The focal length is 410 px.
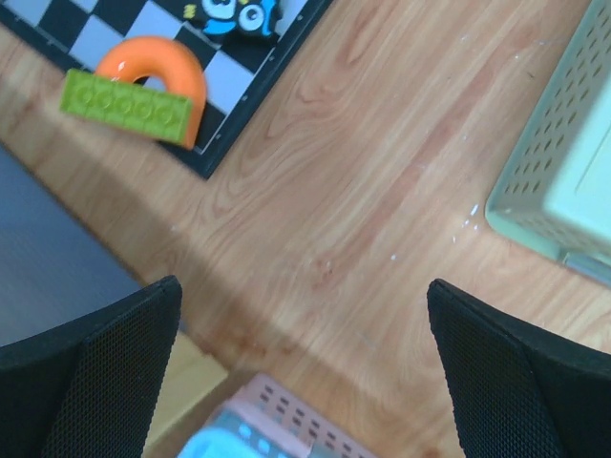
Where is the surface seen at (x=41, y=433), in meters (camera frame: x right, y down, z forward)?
(-0.047, 0.036, 0.071)

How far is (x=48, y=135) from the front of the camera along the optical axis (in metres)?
0.363

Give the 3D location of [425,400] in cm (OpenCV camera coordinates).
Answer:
(9.4, 13.5, 32.3)

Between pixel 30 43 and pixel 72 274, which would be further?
pixel 30 43

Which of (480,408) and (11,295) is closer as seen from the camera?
(480,408)

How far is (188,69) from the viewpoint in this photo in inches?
12.15

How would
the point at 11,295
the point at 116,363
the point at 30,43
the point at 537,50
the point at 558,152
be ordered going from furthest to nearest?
the point at 30,43
the point at 537,50
the point at 558,152
the point at 11,295
the point at 116,363

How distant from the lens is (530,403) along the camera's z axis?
0.082m

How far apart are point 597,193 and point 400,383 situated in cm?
19.4

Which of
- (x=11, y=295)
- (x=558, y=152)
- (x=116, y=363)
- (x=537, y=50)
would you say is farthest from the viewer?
(x=537, y=50)

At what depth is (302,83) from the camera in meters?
0.327

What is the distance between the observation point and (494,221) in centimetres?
30.8

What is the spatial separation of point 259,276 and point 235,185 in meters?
0.077

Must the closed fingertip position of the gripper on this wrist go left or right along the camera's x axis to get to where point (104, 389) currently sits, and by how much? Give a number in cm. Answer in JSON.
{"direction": "left", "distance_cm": 4.5}

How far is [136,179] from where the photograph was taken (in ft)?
1.157

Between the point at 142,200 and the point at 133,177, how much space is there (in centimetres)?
2.1

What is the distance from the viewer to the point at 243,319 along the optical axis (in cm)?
34.3

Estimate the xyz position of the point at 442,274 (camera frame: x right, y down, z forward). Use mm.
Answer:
(105, 35, 317)

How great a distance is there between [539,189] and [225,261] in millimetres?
234

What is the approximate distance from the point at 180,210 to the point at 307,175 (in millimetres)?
112

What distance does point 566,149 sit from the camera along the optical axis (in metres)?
0.230

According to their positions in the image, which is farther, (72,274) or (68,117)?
(68,117)

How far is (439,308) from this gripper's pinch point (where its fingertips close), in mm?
48

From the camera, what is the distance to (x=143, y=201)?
0.352 m

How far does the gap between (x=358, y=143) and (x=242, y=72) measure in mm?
104

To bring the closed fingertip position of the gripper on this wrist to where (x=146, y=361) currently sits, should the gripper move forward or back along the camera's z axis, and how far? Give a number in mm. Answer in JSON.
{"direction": "back", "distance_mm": 32}

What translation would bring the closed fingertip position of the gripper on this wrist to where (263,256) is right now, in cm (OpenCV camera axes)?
(-3.4, 0.2, 18.9)
